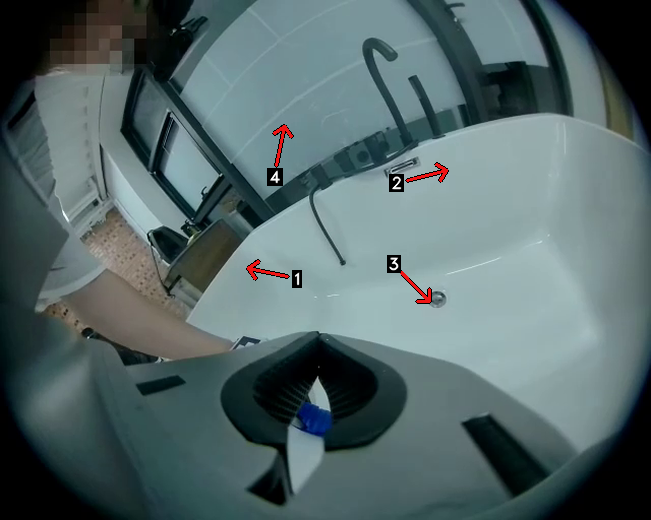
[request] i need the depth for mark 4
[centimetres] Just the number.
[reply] 70.3
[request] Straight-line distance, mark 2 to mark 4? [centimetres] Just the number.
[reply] 84.9
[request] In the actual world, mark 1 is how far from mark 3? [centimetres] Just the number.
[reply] 71.7
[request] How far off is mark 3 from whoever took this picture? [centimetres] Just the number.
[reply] 47.7
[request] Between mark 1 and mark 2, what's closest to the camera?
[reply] mark 2
